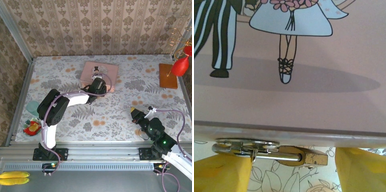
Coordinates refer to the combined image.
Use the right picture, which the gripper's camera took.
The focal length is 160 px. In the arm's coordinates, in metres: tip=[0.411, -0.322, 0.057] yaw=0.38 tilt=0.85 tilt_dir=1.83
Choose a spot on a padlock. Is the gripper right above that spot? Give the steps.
Padlock: at (311, 157)
Spot straight below the gripper: (293, 153)
Gap right in the picture ≈ 0.013 m
Gap up in the picture ≈ -0.002 m
Picture right, in the arm's axes = (cos(yaw), sin(yaw)) = (cos(0.38), sin(0.38)) = (0.929, 0.371)
Picture up, in the arm's axes = (-sin(yaw), cos(yaw)) = (-0.371, 0.929)
Move = gap right × picture right + gap up × picture up = 0.013 × (0.929, 0.371) + (-0.002) × (-0.371, 0.929) = (0.013, 0.003) m
Goal = tip + move = (0.411, -0.322) + (0.013, 0.003) = (0.424, -0.319) m
Distance to move = √(0.013² + 0.003²) = 0.013 m
Lined up (within 0.02 m)? 0.013 < 0.02, so yes
